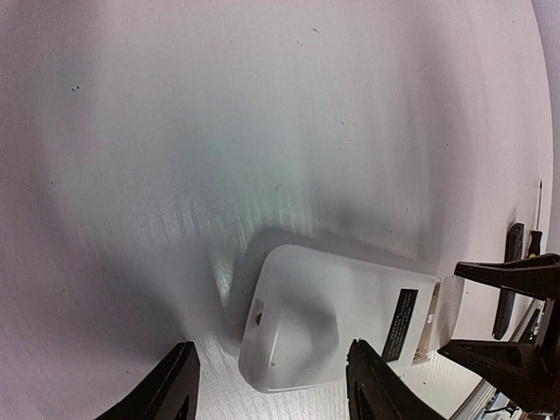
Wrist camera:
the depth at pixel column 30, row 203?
6.7 cm.
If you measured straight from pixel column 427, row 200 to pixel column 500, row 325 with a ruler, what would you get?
27.1 cm.
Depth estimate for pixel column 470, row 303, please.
21.4 cm.
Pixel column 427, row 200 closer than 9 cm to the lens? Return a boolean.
False
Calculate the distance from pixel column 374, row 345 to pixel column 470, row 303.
16.4 cm.
